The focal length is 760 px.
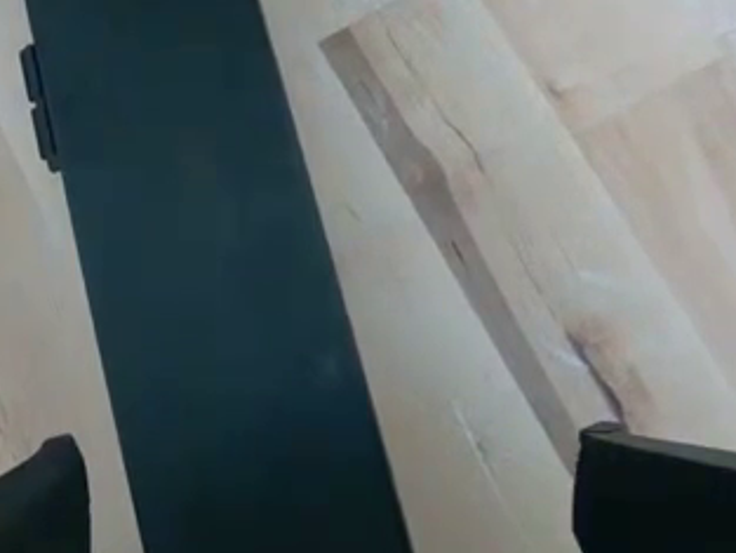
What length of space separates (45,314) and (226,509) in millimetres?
92

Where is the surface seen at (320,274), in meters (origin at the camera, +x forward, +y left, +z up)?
(0.150, 0.010, 0.000)

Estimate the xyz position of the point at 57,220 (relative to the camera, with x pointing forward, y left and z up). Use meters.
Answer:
(0.205, 0.086, 0.016)

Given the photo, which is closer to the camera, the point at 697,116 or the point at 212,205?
the point at 212,205

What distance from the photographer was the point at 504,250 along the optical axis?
203mm

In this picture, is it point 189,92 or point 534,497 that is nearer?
point 189,92

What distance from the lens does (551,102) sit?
211 mm

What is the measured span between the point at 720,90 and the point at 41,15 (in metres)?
0.168

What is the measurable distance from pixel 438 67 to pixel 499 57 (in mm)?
16

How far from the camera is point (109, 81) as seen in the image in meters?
0.160

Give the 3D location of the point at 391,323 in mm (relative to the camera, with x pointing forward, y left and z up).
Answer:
(199, -5, -12)

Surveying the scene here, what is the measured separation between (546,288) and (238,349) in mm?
89

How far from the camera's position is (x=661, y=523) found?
8.4 centimetres

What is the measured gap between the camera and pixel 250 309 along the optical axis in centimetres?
14.8

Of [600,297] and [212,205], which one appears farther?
[600,297]

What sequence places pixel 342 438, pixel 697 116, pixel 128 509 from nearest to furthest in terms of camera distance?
1. pixel 342 438
2. pixel 128 509
3. pixel 697 116

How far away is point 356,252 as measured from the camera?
0.665 feet

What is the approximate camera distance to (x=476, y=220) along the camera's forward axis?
205 mm

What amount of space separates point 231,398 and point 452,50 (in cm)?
12.0

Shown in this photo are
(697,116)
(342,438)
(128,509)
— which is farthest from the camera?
(697,116)

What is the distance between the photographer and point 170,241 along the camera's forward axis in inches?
5.97

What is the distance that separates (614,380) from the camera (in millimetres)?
196
